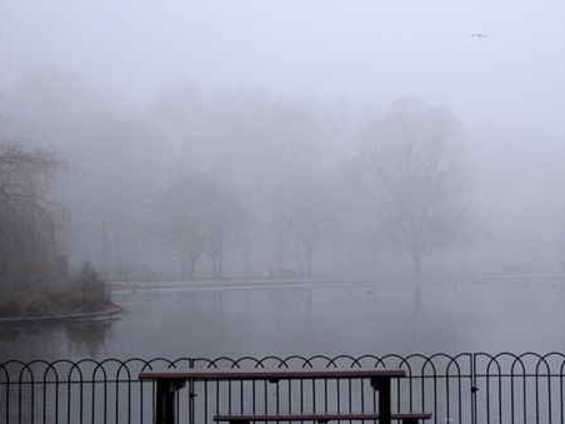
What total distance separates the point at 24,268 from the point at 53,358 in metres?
16.6

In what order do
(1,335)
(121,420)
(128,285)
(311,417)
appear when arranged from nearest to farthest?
(311,417) → (121,420) → (1,335) → (128,285)

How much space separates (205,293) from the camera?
58.3 metres

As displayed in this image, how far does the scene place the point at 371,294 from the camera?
5648 centimetres

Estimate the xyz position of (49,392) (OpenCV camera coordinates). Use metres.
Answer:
(-4.05, 3.13, 16.18)

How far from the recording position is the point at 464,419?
478 inches

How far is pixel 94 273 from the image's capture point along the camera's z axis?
42737 mm

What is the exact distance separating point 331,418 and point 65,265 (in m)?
37.0

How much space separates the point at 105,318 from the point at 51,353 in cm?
1470

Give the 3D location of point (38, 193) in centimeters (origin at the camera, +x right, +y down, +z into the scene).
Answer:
(-1062, -81, 4057)

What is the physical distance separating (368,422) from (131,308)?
33.5 meters

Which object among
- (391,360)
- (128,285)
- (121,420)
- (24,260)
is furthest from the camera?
(128,285)

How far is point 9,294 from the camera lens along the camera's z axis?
36872 mm

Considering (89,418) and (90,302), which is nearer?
(89,418)

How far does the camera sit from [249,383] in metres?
16.2

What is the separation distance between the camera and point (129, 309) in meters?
43.5

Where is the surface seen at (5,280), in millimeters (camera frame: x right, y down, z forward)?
(-10998, 2734, 37096)

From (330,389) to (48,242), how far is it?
82.2 feet

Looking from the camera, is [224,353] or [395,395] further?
[224,353]

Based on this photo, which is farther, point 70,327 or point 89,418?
point 70,327

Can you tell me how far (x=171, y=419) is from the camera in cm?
643

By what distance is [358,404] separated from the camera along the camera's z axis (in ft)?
44.3

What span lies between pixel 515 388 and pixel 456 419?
13.3 feet
